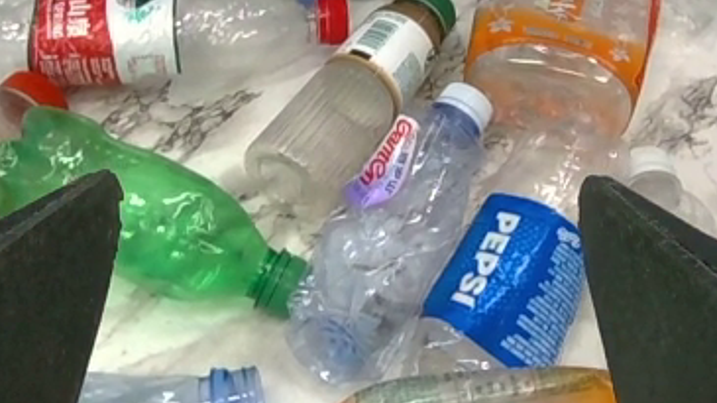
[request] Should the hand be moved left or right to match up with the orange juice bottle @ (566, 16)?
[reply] Right.
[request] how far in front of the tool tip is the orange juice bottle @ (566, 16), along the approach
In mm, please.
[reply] About 244 mm.
